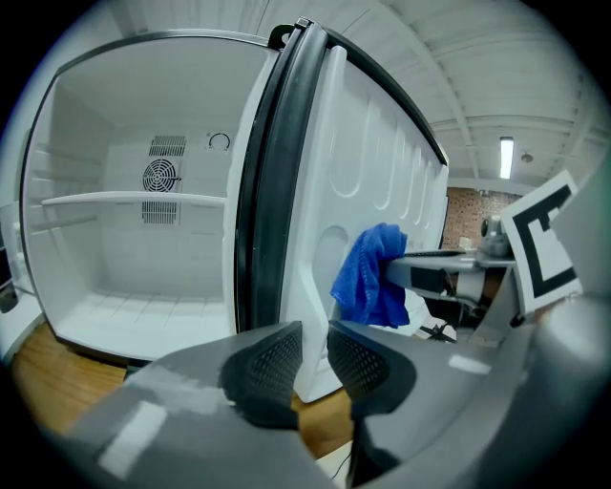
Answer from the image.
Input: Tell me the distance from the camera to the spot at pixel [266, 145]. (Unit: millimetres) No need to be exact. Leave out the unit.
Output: 82
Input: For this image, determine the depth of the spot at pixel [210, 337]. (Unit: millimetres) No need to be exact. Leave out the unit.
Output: 190
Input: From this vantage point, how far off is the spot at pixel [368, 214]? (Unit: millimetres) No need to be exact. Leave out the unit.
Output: 156
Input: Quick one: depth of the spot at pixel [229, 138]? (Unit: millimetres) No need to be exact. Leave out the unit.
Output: 251
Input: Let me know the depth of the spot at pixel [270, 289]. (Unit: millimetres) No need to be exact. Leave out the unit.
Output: 108
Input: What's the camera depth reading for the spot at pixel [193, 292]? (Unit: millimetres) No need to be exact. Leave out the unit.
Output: 296
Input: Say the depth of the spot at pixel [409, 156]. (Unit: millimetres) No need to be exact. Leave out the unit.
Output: 173
